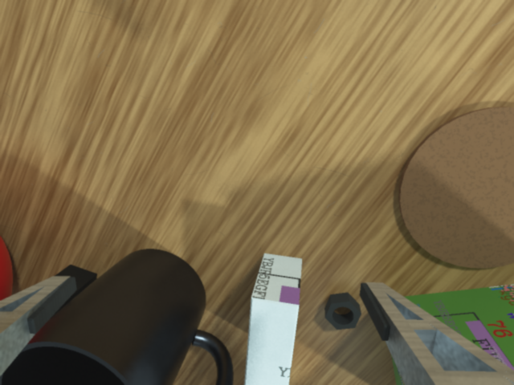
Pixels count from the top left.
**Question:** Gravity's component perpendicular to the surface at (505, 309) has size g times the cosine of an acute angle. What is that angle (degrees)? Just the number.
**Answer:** 90

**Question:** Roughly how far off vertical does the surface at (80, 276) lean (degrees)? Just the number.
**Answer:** 0

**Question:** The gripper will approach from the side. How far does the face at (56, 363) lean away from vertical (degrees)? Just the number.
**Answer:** 0

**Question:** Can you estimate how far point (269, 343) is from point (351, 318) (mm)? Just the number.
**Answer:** 64

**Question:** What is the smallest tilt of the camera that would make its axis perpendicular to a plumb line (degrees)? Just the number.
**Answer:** 71

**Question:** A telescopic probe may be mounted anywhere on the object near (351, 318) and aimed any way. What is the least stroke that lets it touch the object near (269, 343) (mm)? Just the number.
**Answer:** 18

